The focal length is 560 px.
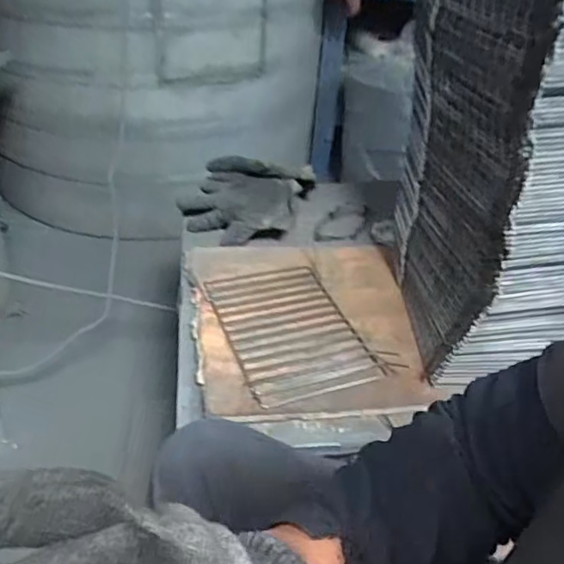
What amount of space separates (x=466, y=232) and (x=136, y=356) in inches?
35.86

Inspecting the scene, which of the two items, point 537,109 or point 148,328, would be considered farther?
point 148,328

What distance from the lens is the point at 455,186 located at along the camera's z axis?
0.757m

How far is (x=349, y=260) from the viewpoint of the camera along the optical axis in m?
1.011

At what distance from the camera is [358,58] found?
231.8 cm

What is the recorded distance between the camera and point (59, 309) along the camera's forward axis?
149.1cm

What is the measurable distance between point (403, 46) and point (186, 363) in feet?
7.068

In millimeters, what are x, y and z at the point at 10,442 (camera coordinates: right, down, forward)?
(-575, 340, 1196)

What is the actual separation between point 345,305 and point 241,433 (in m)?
0.346

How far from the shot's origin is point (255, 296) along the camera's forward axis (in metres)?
0.894

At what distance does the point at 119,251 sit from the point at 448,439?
155.7cm

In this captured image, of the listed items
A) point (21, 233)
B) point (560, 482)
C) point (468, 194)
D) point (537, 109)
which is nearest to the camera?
point (560, 482)

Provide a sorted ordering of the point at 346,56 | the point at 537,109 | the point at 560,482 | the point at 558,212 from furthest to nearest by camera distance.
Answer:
the point at 346,56
the point at 558,212
the point at 537,109
the point at 560,482

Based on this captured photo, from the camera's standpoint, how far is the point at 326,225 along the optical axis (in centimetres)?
108.0

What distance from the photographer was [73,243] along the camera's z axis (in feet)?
6.073

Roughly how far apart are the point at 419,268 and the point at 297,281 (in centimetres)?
20.2

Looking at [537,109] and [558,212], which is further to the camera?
[558,212]

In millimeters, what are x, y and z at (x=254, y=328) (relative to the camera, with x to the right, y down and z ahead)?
(-41, 69, 834)

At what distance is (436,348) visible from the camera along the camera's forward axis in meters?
0.760

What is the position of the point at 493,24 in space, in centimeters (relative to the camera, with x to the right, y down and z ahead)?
(24.6, -30.1, 66.0)

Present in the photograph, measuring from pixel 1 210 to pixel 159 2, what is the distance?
3.049 ft

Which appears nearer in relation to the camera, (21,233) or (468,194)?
(468,194)

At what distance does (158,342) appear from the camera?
55.76 inches
